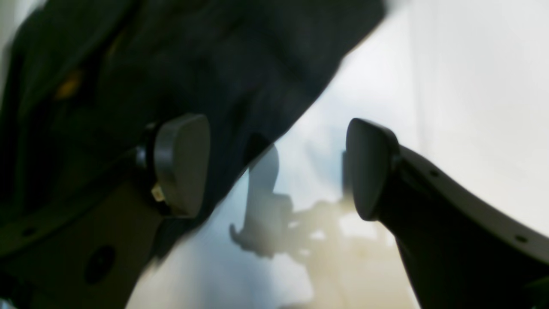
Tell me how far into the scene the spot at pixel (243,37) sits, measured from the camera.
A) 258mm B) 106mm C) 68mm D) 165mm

D

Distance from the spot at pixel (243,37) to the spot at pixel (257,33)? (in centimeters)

1.1cm.

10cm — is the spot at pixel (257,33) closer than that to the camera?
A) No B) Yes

A

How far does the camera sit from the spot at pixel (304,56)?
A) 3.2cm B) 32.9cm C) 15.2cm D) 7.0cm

C

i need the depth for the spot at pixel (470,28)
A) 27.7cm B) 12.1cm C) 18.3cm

B

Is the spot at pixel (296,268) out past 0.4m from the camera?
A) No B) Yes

A

